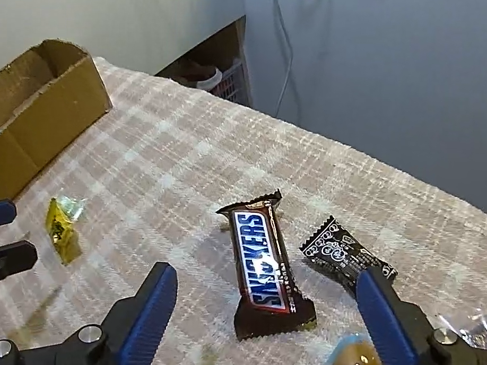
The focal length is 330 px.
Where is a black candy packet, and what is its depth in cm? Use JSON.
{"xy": [330, 249], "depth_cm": 17.3}
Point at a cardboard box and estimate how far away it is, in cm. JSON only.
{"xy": [48, 96], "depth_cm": 22.6}
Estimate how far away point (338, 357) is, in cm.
13.7
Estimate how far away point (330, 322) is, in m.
0.16
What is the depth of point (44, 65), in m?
0.34
